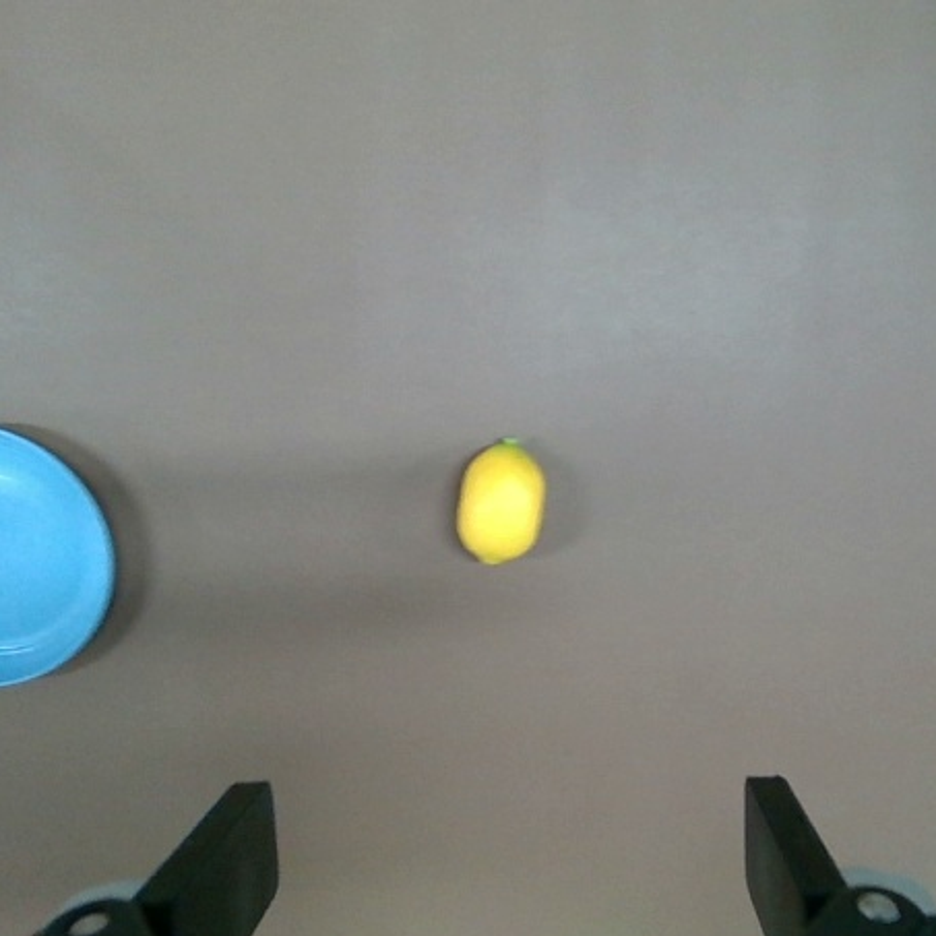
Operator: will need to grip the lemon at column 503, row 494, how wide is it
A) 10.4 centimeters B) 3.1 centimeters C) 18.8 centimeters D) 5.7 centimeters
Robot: D)
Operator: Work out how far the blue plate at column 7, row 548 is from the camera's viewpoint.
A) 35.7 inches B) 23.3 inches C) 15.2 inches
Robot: B)
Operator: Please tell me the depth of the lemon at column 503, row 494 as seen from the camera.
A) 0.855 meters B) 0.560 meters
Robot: B)
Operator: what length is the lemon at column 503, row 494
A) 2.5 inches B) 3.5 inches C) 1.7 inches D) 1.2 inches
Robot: B)
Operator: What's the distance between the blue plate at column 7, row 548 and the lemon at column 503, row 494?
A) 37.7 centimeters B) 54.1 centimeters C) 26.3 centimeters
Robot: A)
